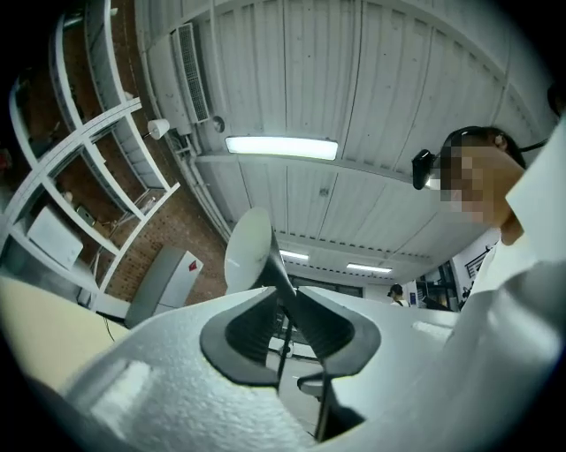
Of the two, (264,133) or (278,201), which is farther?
(278,201)

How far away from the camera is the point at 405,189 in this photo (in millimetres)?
1476

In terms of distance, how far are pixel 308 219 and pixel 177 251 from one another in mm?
2258

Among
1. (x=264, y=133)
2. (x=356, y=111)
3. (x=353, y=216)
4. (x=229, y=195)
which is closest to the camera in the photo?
(x=356, y=111)

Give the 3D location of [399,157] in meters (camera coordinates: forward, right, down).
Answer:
(1.219, 1.380, -0.789)

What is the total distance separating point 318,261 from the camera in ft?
12.551

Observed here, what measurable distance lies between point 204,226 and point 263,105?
2.538 metres

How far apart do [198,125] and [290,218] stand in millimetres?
2229

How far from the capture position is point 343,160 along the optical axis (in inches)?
57.66

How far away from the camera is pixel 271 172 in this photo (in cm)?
193.6

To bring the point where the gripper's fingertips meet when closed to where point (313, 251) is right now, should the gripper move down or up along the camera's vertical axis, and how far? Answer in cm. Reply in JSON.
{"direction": "down", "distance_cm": 68.4}

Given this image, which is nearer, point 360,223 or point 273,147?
point 273,147

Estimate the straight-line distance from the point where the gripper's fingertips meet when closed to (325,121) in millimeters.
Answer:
1674

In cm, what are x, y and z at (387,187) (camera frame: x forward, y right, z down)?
(156.6, 144.2, -49.6)

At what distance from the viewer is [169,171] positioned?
1644 mm

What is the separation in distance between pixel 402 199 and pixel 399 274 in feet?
10.290

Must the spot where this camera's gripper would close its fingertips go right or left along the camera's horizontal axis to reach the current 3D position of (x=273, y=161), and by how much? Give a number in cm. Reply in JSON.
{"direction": "left", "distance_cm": 13.9}

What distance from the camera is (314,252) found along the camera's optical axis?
11.275 ft

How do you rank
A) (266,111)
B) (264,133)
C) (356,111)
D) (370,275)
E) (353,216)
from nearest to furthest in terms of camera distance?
(356,111), (266,111), (264,133), (353,216), (370,275)

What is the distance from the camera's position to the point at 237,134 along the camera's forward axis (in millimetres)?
1570

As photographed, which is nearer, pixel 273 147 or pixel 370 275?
pixel 273 147

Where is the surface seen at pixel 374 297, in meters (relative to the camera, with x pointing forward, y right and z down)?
(3.535, 2.922, 2.412)

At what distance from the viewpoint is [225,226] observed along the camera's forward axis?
2.823 metres

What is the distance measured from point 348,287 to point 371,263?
4.608 ft

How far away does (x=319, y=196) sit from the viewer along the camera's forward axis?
204.8cm

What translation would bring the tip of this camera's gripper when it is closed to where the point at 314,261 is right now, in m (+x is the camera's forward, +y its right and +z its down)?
(3.795, 0.899, 1.122)

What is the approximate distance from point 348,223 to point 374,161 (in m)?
1.221
